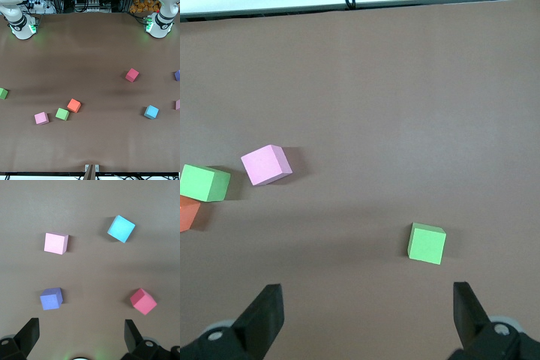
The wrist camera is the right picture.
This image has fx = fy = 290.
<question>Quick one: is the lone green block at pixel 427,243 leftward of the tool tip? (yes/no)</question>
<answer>no</answer>
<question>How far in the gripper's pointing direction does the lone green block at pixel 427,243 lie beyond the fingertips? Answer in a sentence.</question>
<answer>The along-axis distance from the fingertips to the lone green block at pixel 427,243 works out to 0.371 m.</answer>
